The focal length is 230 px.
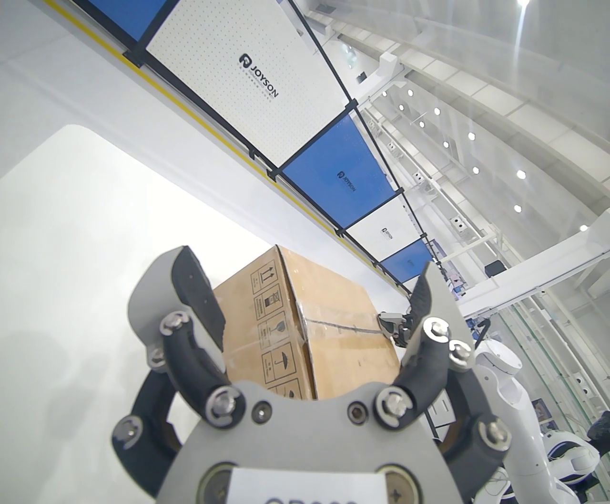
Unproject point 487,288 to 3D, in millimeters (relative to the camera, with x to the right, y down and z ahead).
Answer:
(4183, 850, 5223)

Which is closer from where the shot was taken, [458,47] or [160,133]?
[160,133]

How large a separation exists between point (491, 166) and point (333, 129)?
5.251 m

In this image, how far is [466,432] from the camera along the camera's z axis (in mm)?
62

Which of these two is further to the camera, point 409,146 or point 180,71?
point 409,146

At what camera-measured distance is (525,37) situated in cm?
313.4

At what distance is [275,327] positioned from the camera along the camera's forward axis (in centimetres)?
27.8

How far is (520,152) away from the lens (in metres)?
4.647

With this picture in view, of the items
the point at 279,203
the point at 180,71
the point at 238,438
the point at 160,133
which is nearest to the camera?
the point at 238,438

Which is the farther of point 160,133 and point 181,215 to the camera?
point 160,133

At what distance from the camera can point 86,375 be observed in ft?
0.698

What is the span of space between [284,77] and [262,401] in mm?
2372

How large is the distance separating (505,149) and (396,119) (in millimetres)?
2839

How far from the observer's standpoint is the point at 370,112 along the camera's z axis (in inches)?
242.45

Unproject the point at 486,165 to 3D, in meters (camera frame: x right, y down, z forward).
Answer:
(4.391, -2.147, 5.464)

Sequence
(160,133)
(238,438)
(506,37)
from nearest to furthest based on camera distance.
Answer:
(238,438)
(160,133)
(506,37)

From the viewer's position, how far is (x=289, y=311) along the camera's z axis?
10.82 inches

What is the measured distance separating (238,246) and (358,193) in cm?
267.9

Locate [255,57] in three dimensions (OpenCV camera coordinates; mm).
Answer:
(-435, -1537, 1728)

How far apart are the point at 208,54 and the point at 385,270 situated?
12.920 feet

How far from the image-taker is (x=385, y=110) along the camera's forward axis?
623.0 cm

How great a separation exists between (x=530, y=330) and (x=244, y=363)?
858.9cm

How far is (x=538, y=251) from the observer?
5.103 metres
